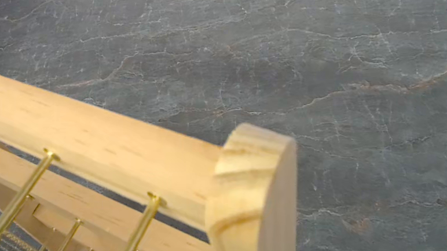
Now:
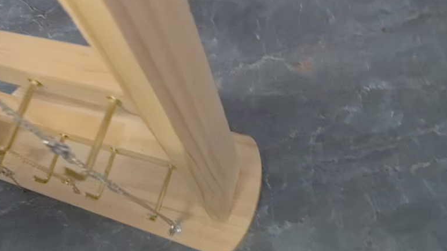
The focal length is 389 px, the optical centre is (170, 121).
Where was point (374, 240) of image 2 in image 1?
out of view
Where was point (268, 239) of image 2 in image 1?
out of view
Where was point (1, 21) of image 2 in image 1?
hidden
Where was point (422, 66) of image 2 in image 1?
out of view
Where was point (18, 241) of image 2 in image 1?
out of view
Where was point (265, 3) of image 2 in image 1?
[322, 157]
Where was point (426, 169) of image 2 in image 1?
out of view
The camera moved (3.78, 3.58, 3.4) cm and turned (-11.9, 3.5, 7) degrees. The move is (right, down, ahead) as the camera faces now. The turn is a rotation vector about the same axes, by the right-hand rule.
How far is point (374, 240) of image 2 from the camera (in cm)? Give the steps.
Same point in image 1: out of view, so can't triangulate
Estimated depth ≈ 26.8 cm
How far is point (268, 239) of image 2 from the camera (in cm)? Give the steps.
Same point in image 1: out of view, so can't triangulate
Estimated depth ≈ 28.4 cm
